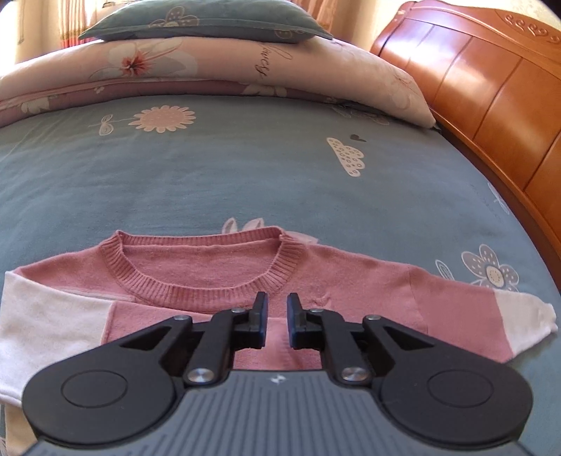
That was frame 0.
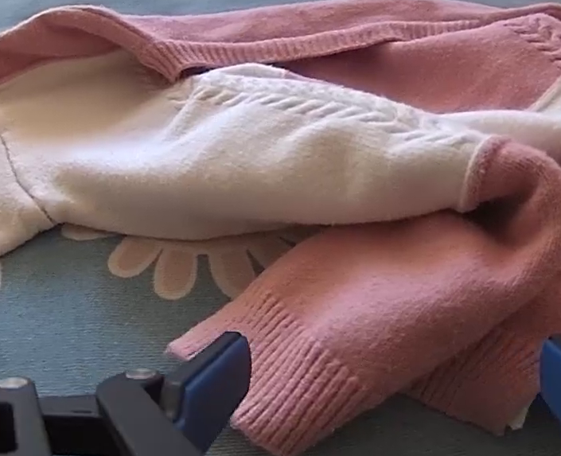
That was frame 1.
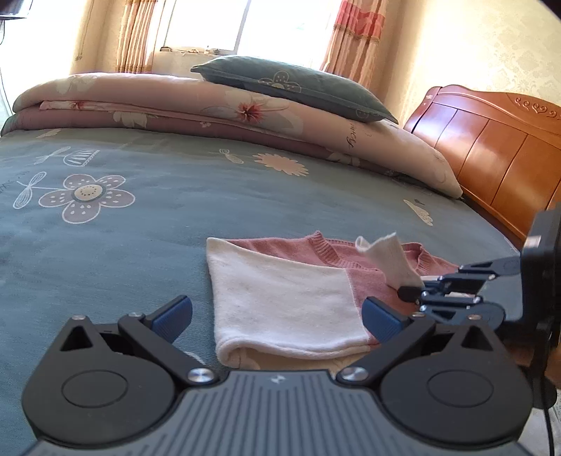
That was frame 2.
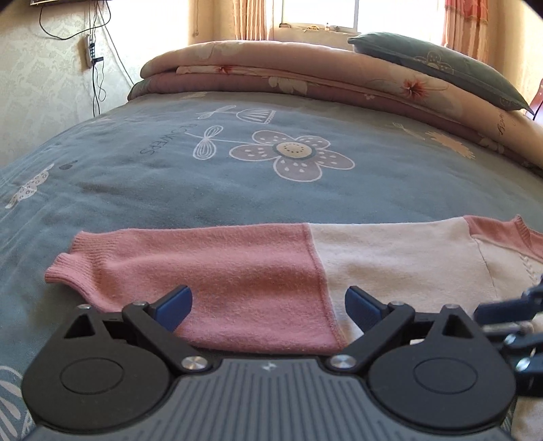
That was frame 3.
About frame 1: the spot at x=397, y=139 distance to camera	0.217 meters
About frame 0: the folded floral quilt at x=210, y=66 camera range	0.528 meters
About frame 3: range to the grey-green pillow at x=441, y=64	0.540 meters
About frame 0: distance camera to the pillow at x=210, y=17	0.492 meters
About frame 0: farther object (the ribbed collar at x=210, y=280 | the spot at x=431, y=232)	The spot at x=431, y=232
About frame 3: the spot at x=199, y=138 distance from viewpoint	0.386 meters
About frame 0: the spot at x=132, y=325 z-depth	0.204 meters
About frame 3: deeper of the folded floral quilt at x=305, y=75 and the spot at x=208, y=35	The spot at x=208, y=35
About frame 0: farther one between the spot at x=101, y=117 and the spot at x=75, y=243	The spot at x=101, y=117
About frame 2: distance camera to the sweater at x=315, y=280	0.297 meters
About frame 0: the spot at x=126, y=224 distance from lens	0.289 meters
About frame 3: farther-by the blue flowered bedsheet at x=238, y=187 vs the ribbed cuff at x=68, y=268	0.119 meters
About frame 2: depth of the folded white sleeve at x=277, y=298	0.257 meters
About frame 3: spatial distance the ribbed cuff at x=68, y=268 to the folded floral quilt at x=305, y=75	0.791 meters
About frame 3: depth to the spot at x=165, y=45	1.428 meters
